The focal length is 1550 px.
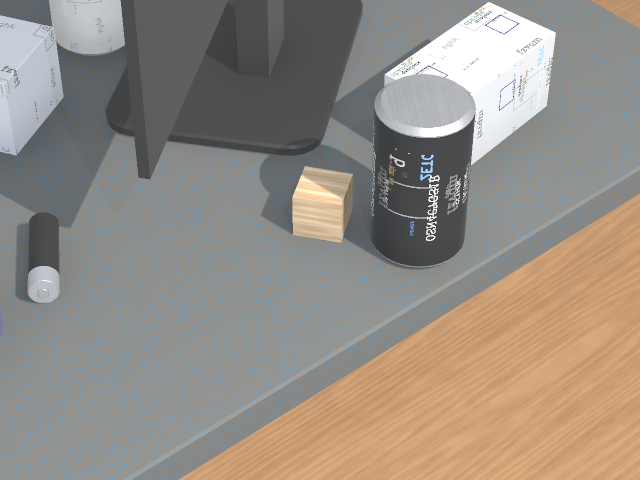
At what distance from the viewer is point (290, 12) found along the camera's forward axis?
128.3 centimetres

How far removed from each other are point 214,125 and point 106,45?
13.6 centimetres

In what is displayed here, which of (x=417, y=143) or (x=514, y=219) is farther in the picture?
(x=514, y=219)

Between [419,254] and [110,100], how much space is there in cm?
29.2

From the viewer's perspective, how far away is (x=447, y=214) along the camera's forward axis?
1.037 meters

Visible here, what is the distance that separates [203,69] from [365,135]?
145 mm

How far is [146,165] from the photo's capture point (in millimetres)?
995

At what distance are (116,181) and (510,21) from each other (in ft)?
1.045

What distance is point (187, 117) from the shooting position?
1.178 metres

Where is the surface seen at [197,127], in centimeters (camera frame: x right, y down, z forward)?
(-9.2, -8.5, 116.9)

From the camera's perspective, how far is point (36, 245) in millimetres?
1055

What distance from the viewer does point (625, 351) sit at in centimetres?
213.3

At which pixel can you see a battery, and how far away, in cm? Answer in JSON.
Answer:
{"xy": [43, 258], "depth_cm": 104.5}

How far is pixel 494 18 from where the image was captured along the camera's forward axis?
1.171m

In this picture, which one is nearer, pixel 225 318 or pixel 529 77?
pixel 225 318

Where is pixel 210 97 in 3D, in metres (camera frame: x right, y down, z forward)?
(-0.084, -0.110, 1.197)

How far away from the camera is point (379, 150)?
40.06 inches

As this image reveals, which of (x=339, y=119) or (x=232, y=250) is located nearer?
(x=232, y=250)
